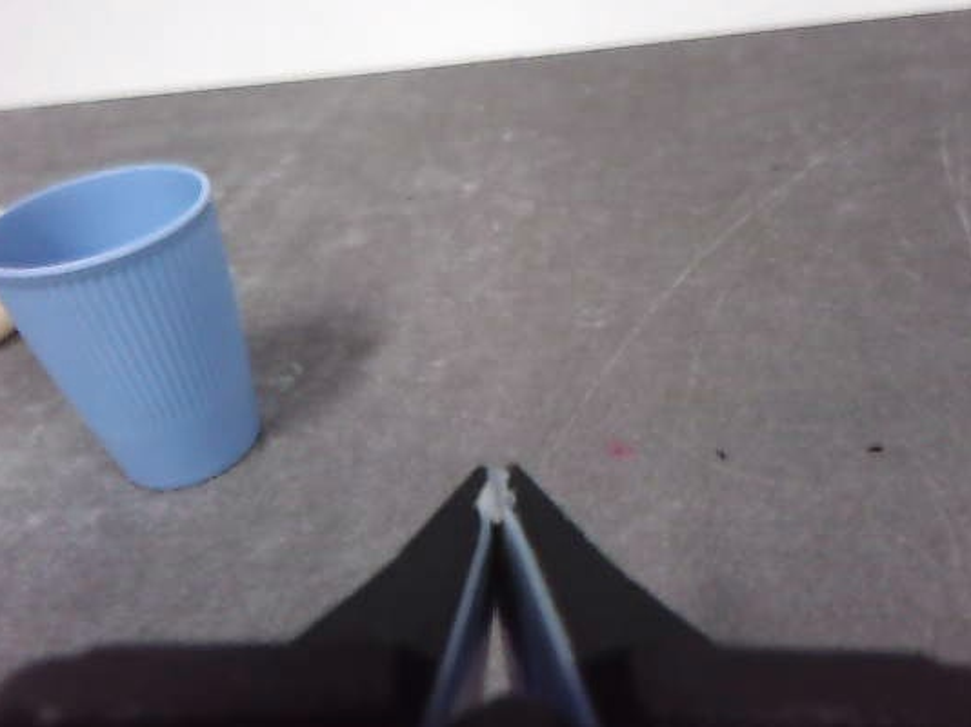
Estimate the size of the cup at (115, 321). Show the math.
Real size ≈ 12.2 cm
Opposite edges: (78, 178), (159, 490)
Size in the image = sqrt((159 - 78)^2 + (490 - 178)^2) = 322 px
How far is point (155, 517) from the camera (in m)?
0.311
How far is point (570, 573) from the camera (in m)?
0.094
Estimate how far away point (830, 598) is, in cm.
24.3
